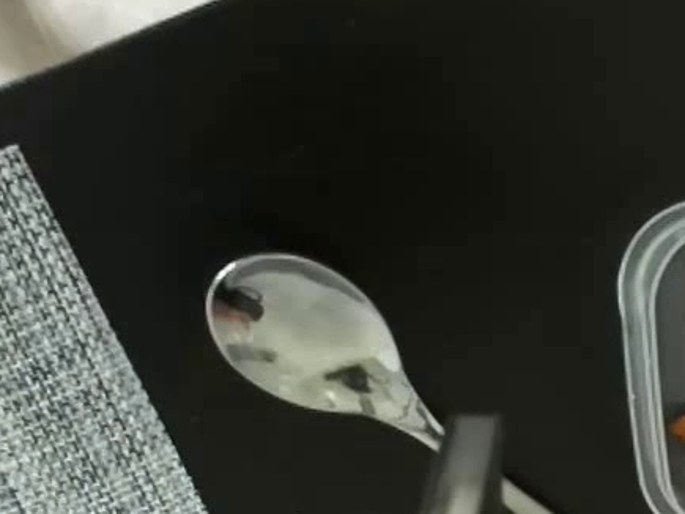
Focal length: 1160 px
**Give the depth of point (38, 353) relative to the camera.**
29.1 cm

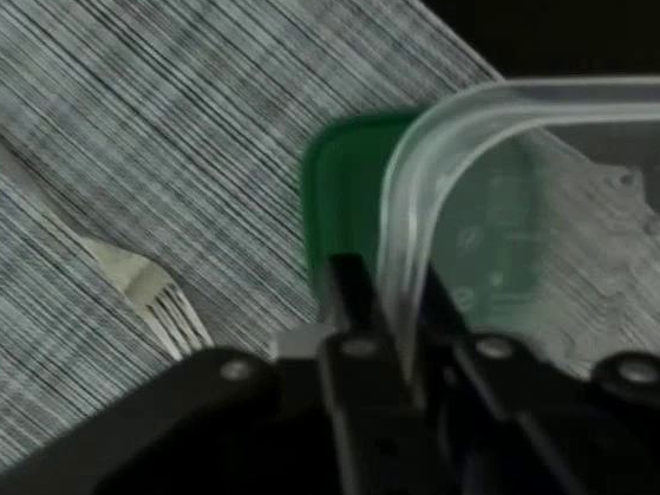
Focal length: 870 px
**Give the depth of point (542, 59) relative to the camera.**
33.1 cm

